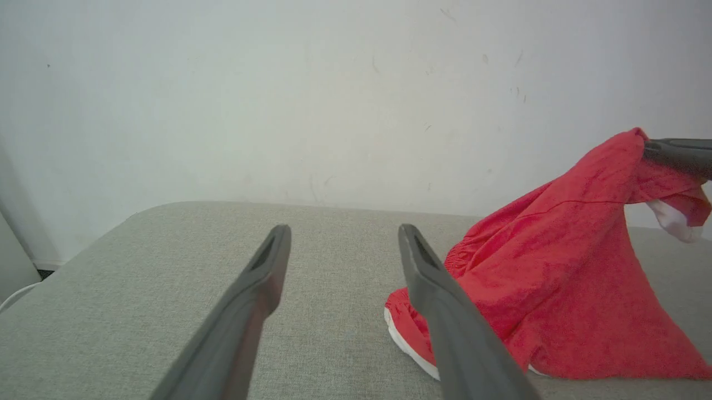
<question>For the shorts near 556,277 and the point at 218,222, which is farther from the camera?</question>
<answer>For the shorts near 556,277 versus the point at 218,222, the deeper object is the point at 218,222.</answer>
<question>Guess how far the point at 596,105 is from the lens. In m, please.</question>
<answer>Looking through the camera, the point at 596,105 is about 0.520 m away.</answer>
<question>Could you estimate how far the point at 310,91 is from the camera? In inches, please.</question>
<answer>The depth of the point at 310,91 is 20.8 in.</answer>
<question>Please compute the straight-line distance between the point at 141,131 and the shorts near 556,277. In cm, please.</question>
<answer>A string stretched from the point at 141,131 to the shorts near 556,277 would measure 75.2 cm.</answer>
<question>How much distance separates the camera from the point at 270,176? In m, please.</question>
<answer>The estimated depth of the point at 270,176 from the camera is 0.616 m.</answer>
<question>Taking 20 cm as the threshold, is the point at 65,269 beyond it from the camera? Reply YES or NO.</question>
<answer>YES</answer>
